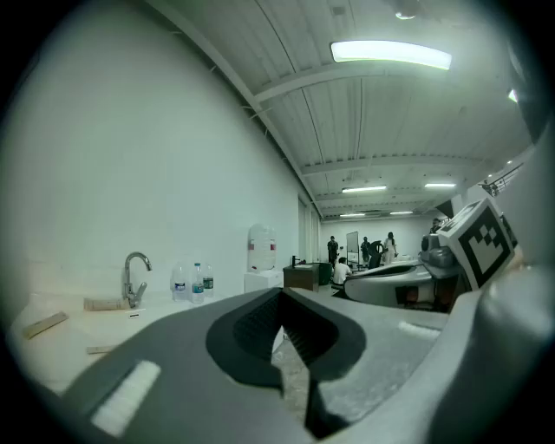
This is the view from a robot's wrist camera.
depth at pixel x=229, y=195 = 93.9 cm.
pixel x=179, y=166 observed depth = 57.5 cm.
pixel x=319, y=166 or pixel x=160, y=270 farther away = Pixel x=319, y=166.
